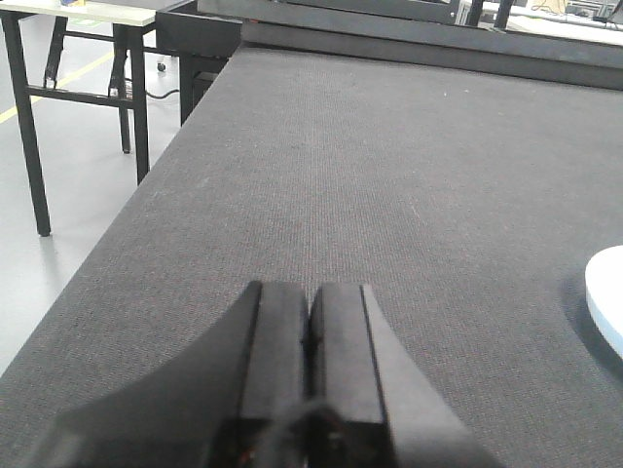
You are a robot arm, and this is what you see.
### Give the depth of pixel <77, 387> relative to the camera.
23.5cm or so.

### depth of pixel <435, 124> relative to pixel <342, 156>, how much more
Around 13.8cm, I think.

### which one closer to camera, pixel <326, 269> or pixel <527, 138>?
I'd say pixel <326, 269>.

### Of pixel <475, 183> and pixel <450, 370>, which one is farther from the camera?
I think pixel <475, 183>.

